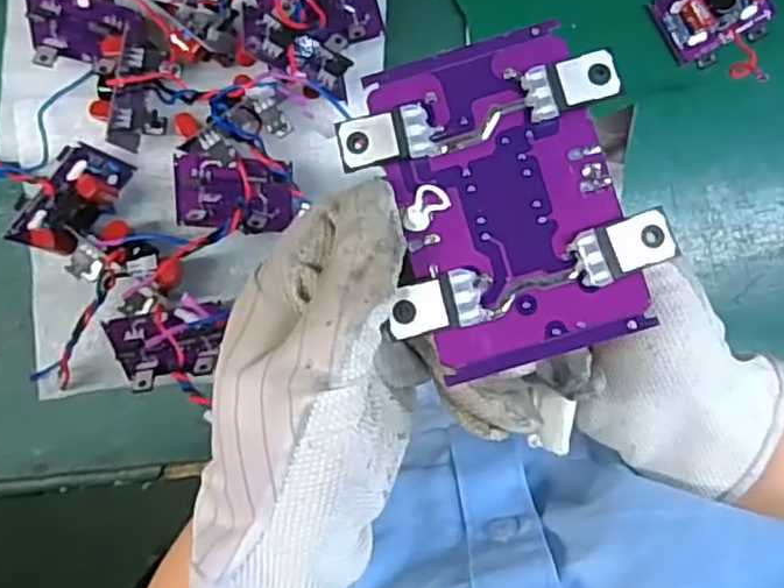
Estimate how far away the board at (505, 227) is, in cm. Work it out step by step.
Endpoints: (459, 48), (553, 358)
Actual size ≈ 9.6 cm
Size in the image = √((553 - 459)² + (358 - 48)²) = 324 px
Focal length ≈ 740 px
Distance from the camera = focal length · actual size / size in the image = 740 · 9.6 / 324 = 21.9 cm
